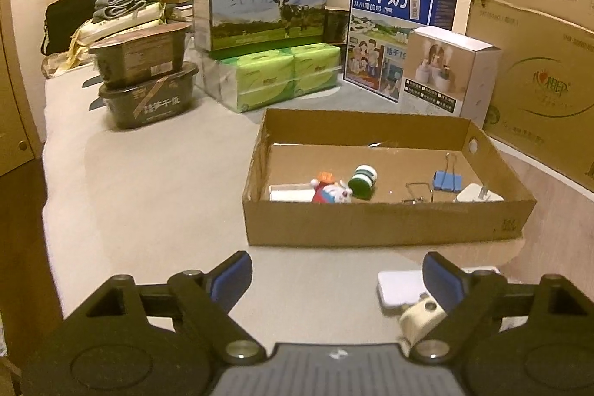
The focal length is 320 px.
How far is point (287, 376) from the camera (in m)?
0.052
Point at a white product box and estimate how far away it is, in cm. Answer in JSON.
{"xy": [451, 69], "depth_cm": 47.7}
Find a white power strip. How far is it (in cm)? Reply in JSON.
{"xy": [401, 289], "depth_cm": 27.7}
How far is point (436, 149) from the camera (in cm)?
52.2
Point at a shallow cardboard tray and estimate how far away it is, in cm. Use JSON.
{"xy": [382, 224], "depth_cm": 32.1}
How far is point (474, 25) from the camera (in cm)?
53.2
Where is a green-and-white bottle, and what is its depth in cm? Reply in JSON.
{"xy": [363, 180], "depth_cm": 39.2}
